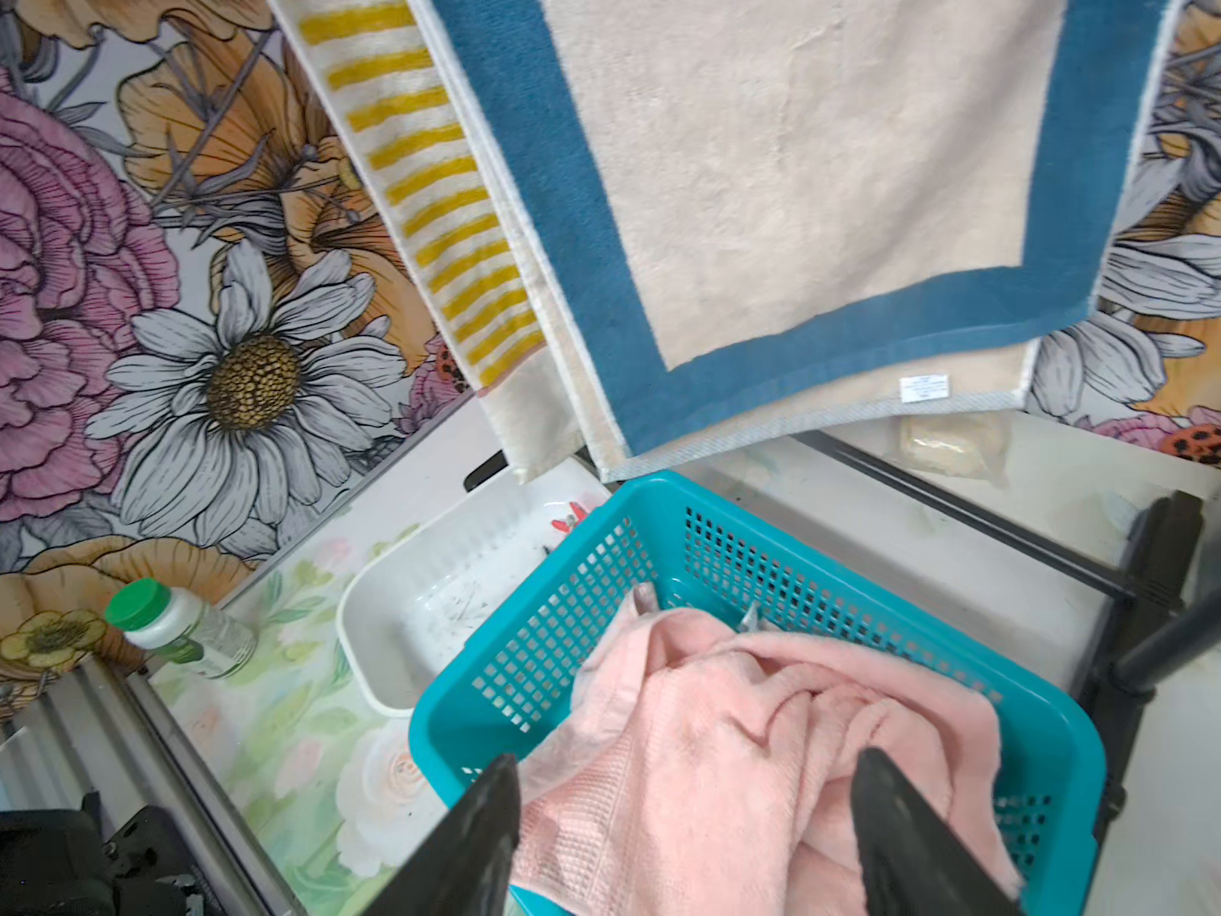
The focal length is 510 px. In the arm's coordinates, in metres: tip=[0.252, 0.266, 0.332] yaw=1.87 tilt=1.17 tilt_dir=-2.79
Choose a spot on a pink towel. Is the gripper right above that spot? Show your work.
Pink towel: pixel (685, 790)
Going straight down, the gripper lands at: (743, 888)
Offset right in the image ~ -0.031 m
Offset up in the image ~ 0.044 m
Image right, in the arm's axes = (cos(yaw), sin(yaw)) = (cos(1.87), sin(1.87)) = (-0.295, 0.956)
Image up, in the arm's axes = (-sin(yaw), cos(yaw)) = (-0.956, -0.295)
Move = offset right * image right + offset up * image up = -0.031 * (-0.295, 0.956) + 0.044 * (-0.956, -0.295) = (-0.033, -0.043) m
Goal = tip + move = (0.252, 0.266) + (-0.033, -0.043) = (0.219, 0.223) m
Distance to move = sqrt((-0.033)**2 + (-0.043)**2) = 0.054 m
Lined up (within 0.02 m)? 0.054 >= 0.02, so no
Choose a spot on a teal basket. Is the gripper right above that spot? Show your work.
Teal basket: pixel (665, 536)
Going straight down, the gripper lands at: (743, 888)
Offset right in the image ~ -0.055 m
Offset up in the image ~ 0.233 m
Image right, in the arm's axes = (cos(yaw), sin(yaw)) = (cos(1.87), sin(1.87)) = (-0.295, 0.956)
Image up, in the arm's axes = (-sin(yaw), cos(yaw)) = (-0.956, -0.295)
Move = offset right * image right + offset up * image up = -0.055 * (-0.295, 0.956) + 0.233 * (-0.956, -0.295) = (-0.207, -0.121) m
Goal = tip + move = (0.252, 0.266) + (-0.207, -0.121) = (0.045, 0.145) m
Distance to move = sqrt((-0.207)**2 + (-0.121)**2) = 0.240 m
Lined up (within 0.02 m)? 0.240 >= 0.02, so no
